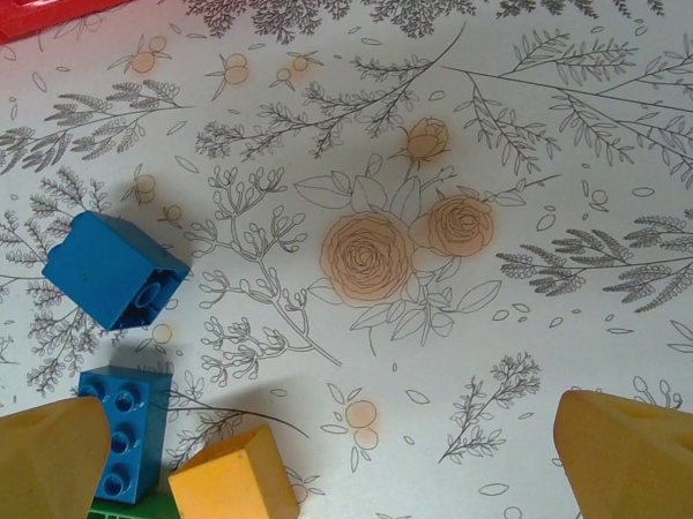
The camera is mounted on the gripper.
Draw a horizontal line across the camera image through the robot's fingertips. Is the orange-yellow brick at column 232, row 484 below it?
Yes
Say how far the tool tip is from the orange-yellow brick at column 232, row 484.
9.0 cm
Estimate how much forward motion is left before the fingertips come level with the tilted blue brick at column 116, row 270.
8.4 cm
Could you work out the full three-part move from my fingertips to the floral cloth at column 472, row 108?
6.3 cm right, then 4.4 cm up, then 13.0 cm forward
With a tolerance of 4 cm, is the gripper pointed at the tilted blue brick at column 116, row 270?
No
